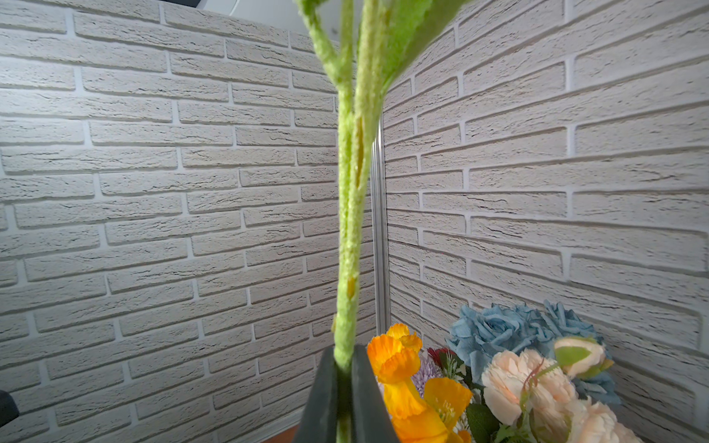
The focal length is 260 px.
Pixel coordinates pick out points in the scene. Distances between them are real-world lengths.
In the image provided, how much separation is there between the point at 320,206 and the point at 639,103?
0.62 m

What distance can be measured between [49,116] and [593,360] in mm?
825

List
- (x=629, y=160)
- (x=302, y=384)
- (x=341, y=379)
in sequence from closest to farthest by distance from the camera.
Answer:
(x=341, y=379)
(x=629, y=160)
(x=302, y=384)

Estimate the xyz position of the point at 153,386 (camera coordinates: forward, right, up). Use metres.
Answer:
(0.563, -0.452, -0.345)

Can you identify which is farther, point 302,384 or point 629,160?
point 302,384

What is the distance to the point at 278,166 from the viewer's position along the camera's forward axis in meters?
0.66

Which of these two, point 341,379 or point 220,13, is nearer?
point 341,379

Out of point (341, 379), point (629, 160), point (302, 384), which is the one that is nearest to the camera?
point (341, 379)

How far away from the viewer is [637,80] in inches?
13.52

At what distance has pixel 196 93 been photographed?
556 mm

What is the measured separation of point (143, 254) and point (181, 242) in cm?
7.3

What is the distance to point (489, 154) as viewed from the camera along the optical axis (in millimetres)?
519

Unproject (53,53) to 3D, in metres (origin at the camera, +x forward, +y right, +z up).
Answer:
(0.438, -0.548, 0.286)

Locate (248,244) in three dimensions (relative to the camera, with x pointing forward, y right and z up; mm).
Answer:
(640, -270, -54)

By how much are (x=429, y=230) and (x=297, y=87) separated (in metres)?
0.50

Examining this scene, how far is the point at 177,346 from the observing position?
0.58m

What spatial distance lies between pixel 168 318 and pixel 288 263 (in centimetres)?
29.0

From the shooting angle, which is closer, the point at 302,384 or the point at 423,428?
the point at 423,428

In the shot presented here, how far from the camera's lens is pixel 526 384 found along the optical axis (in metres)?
0.24

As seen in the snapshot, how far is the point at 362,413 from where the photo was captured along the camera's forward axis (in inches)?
2.58

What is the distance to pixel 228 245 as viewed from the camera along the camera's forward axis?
617 mm

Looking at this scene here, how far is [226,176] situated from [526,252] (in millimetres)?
655

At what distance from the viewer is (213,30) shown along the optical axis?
562 mm
